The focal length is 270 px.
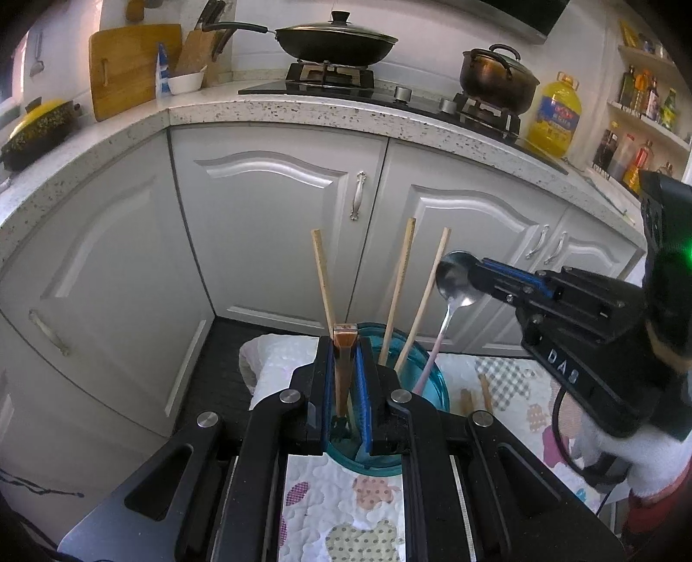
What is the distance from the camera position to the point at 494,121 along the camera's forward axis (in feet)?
1.819

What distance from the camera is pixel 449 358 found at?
1.218 feet

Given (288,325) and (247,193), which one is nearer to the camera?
(247,193)

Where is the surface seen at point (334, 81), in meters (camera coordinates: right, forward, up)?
(-0.020, 0.541, 0.514)

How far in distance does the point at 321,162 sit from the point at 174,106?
1.076 ft

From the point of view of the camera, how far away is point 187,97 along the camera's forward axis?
450 mm

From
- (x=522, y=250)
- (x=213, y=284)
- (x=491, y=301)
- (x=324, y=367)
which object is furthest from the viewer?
(x=213, y=284)

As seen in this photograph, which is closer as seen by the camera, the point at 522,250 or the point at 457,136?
the point at 457,136

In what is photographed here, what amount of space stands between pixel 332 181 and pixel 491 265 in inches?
15.59

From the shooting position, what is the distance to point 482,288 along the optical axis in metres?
0.162

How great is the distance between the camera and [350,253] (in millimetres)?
621

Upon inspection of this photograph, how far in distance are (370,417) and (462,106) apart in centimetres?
80.1

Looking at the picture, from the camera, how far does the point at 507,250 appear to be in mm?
556

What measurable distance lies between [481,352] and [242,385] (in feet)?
2.831

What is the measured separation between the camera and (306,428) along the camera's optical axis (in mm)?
72

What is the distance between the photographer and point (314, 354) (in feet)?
1.159

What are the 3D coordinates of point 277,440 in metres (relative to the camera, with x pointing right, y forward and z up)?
(-0.018, 0.062, -0.043)

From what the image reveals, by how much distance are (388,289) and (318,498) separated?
0.543m

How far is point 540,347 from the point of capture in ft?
0.317

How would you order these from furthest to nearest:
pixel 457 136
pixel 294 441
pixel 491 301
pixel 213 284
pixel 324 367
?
pixel 213 284
pixel 491 301
pixel 457 136
pixel 324 367
pixel 294 441

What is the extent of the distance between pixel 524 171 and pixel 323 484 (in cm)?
59.2

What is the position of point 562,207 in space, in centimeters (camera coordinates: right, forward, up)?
(51.0, 44.1, 17.4)

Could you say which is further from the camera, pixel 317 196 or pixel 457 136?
pixel 317 196
